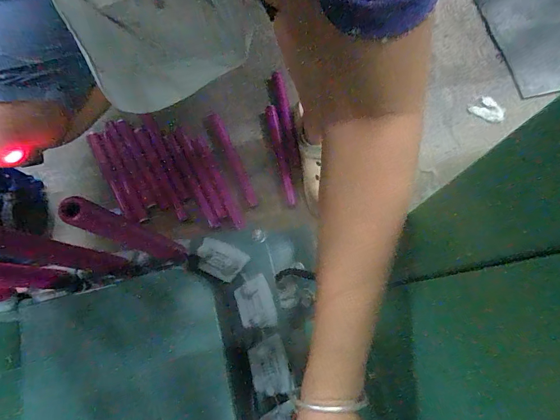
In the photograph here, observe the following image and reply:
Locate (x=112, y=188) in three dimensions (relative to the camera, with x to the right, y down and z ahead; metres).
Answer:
(-0.306, -0.039, 0.603)

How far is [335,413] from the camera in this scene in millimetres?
234

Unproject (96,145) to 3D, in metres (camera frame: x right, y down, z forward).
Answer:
(-0.346, -0.121, 0.621)

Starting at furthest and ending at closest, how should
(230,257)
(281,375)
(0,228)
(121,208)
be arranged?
(121,208) > (0,228) > (230,257) > (281,375)

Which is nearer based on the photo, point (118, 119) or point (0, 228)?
point (0, 228)

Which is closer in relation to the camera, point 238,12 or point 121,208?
point 238,12

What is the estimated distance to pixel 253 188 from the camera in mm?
618

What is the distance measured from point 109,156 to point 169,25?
300 millimetres

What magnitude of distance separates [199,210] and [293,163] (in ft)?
0.638

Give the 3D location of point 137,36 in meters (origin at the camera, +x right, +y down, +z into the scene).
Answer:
(-0.180, -0.220, 0.418)

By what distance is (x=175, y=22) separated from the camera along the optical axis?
417 mm

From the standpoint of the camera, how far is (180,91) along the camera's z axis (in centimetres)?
49.2

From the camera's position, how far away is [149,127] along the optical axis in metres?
0.632

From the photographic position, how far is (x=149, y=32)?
0.419 metres

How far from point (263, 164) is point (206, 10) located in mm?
279

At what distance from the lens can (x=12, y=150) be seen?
39.9 centimetres

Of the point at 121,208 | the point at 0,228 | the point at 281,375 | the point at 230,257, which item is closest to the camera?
the point at 281,375

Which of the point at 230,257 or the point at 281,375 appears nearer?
the point at 281,375

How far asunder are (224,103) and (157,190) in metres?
0.213

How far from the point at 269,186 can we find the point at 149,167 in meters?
0.228

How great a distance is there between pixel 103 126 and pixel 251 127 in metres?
0.279

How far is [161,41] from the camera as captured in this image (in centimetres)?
43.2

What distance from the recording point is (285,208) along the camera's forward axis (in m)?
0.600
